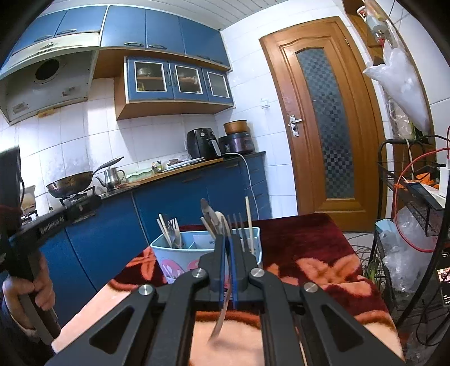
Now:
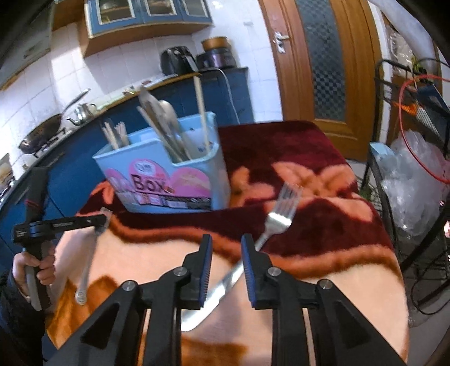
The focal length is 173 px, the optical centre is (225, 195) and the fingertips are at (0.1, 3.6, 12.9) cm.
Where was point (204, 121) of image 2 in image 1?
[251, 233]
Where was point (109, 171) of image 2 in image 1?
[166, 261]
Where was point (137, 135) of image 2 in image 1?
[190, 234]
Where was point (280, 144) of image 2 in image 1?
[301, 241]
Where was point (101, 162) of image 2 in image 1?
[158, 251]
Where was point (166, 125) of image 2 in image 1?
[221, 233]
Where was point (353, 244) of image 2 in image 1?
[356, 313]
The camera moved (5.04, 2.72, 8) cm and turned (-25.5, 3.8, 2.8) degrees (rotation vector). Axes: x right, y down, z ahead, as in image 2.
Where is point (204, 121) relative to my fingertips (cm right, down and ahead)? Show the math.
In image 1: (251, 233)
Lens distortion: too large to triangulate
Estimated depth: about 20.0 cm
Right of the camera: about -2.7 cm
Down from the camera: about -9.2 cm
From the fingertips = (right, down, depth) - fingertips = (-2.7, -9.2, 20.0) - (0.1, 3.6, 12.9) = (-2.8, -12.8, 7.1) cm
Would the fingertips close on that exact spot? no
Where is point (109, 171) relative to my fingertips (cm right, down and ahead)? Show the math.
In image 1: (166, 261)
Lens distortion: too large to triangulate
Estimated depth: about 21.1 cm
Right of the camera: about -17.0 cm
Down from the camera: about -3.5 cm
From the fingertips = (right, down, depth) - fingertips = (-17.0, -3.5, 21.1) - (0.1, 3.6, 12.9) = (-17.1, -7.1, 8.2) cm
Would the fingertips close on that exact spot? no
